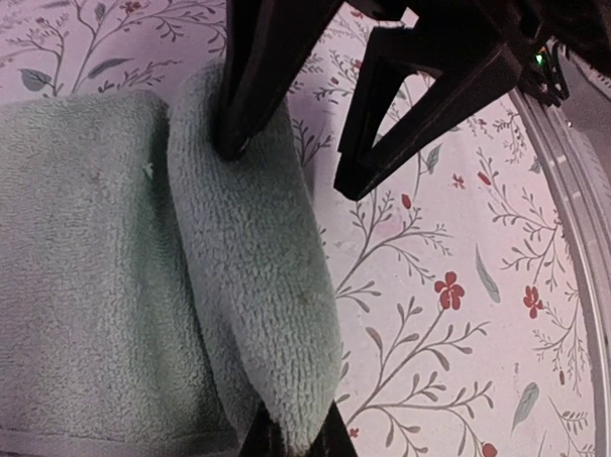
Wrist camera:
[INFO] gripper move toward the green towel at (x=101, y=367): left: 58 mm, up: 16 mm, back: 2 mm
